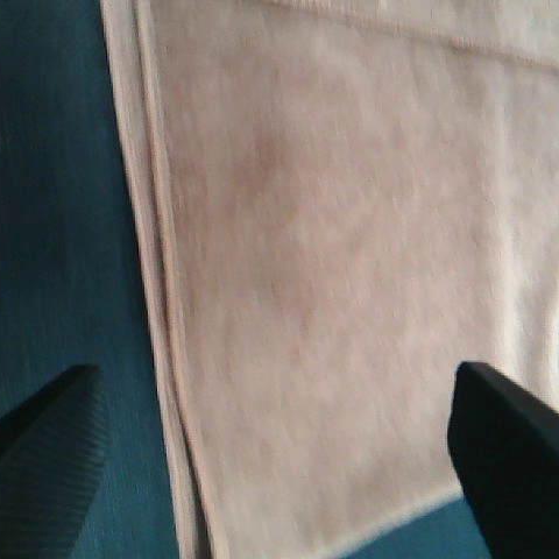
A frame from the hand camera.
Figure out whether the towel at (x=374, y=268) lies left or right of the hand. The answer is right.
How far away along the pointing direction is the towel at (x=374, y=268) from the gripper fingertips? The towel at (x=374, y=268) is 10.3 cm ahead.
